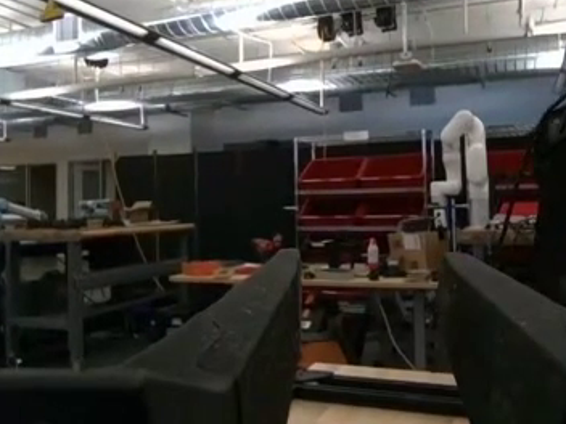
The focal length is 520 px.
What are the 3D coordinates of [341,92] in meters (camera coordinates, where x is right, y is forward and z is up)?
(0.628, 5.429, 1.271)

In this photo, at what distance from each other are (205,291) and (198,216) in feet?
4.613

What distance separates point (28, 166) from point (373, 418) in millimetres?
5713

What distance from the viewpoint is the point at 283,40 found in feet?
16.927

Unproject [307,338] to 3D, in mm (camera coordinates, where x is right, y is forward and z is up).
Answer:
(163, 3275, -780)

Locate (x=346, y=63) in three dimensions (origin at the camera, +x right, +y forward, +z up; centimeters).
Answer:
(65.2, 520.0, 151.7)

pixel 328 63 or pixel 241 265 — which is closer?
pixel 241 265

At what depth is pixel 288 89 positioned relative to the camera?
540.5 centimetres

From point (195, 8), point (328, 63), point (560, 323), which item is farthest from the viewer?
point (328, 63)

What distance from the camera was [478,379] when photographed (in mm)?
85

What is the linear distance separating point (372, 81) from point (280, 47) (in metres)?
0.996

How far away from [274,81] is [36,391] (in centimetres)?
555.5

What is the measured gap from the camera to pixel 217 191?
193.31 inches

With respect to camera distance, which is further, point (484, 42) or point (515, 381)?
point (484, 42)

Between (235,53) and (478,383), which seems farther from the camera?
(235,53)

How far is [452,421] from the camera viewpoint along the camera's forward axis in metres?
0.738

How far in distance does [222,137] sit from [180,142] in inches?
17.72

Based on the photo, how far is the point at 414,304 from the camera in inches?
129.66

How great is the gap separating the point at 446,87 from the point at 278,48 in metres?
1.768

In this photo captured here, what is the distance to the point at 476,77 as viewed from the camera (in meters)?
4.976

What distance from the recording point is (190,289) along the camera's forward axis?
362.4cm

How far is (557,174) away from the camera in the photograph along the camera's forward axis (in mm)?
596

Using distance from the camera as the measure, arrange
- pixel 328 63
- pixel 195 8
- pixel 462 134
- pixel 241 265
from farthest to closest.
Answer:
1. pixel 328 63
2. pixel 195 8
3. pixel 241 265
4. pixel 462 134
